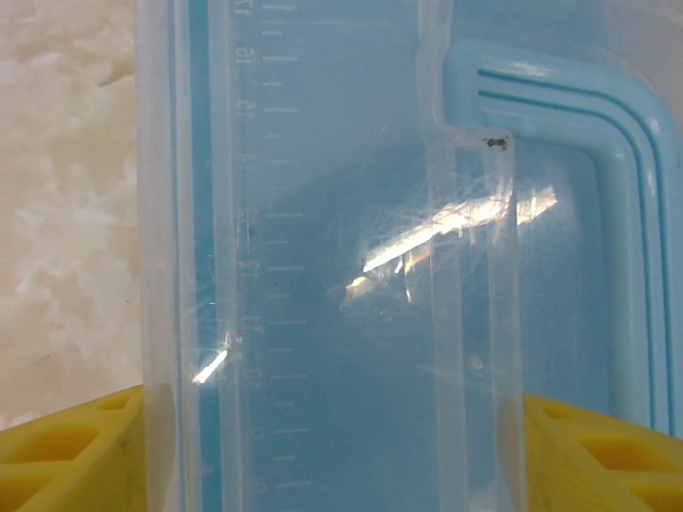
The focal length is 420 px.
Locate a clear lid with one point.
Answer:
(342, 267)

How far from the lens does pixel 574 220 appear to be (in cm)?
21.3

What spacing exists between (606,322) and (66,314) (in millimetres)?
276

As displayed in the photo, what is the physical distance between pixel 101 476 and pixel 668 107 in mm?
285

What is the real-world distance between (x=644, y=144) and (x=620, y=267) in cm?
6.4

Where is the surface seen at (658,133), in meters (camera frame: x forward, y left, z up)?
(0.211, -0.165, 0.064)

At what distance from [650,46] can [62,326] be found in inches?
13.33

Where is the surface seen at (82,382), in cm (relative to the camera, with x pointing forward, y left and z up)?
(21.3, 12.9, -6.3)

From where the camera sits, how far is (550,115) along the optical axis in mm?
209

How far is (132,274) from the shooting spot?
0.700 feet

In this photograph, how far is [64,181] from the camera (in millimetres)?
215

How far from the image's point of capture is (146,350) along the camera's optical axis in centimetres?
20.7

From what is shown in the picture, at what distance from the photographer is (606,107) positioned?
0.212 m

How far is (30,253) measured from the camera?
21.4cm

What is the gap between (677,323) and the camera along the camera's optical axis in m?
0.206
